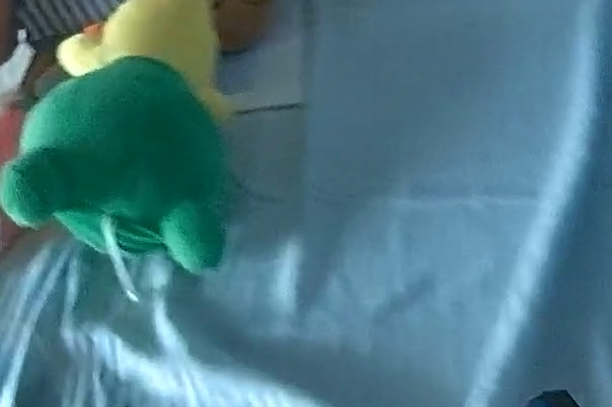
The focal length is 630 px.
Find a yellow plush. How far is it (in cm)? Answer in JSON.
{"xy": [165, 23], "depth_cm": 38.0}
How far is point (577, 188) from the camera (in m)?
0.344
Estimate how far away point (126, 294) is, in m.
0.364
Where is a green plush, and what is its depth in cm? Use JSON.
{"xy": [121, 143], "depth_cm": 33.5}
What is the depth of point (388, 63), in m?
0.471
